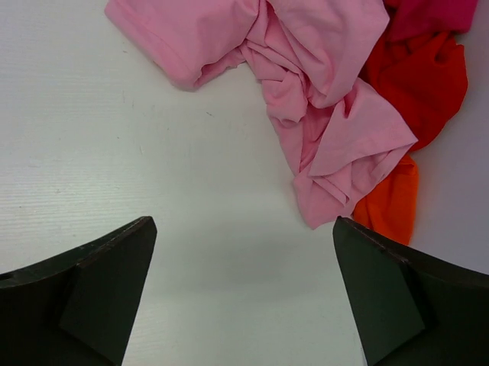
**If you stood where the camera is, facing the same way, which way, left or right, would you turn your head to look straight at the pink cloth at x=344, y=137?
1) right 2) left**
1)

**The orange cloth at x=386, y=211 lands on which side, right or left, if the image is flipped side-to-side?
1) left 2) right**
1)

